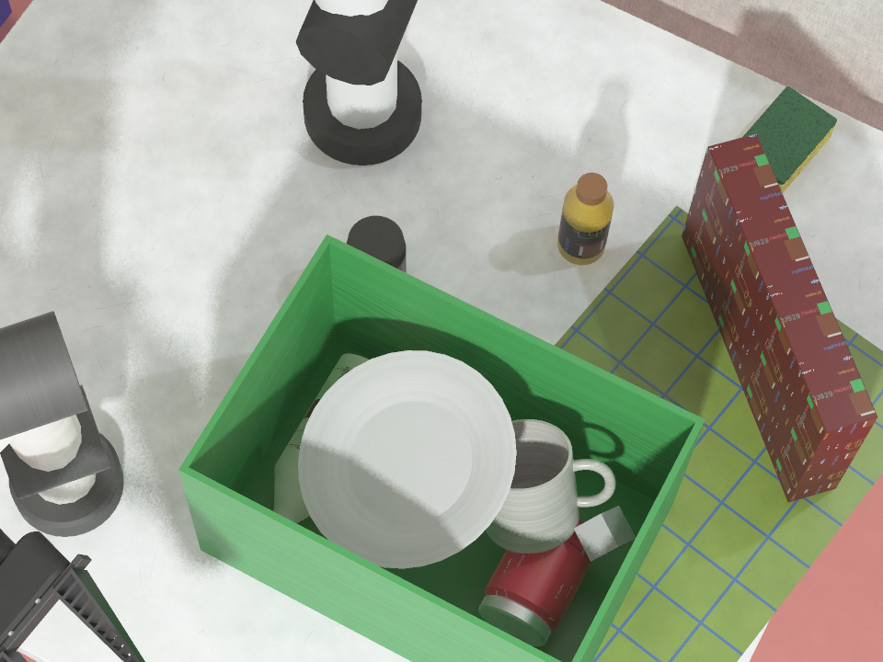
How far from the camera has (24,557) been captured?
5.260 ft

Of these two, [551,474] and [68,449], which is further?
[551,474]

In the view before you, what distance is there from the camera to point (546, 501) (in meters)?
1.795

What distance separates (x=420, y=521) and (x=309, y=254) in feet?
1.255

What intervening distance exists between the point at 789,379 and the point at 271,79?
2.175ft

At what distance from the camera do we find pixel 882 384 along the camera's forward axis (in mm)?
2016

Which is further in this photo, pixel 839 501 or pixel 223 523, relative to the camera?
pixel 839 501

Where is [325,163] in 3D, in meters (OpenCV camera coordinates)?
(-0.122, -0.176, 2.108)

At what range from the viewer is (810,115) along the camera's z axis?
2.103 m

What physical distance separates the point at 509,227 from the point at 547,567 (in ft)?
1.319

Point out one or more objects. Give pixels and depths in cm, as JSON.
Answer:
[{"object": "mug", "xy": [549, 502], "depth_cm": 179.8}, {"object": "plate", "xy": [407, 459], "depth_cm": 182.1}]

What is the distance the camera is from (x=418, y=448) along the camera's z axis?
1.821m

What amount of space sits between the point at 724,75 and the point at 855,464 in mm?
459

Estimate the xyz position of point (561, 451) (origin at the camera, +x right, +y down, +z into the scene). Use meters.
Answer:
(0.110, 0.111, 1.845)

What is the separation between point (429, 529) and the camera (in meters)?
1.791

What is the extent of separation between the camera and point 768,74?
2.261m

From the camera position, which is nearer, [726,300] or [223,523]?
[223,523]

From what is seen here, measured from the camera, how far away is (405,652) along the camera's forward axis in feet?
6.136
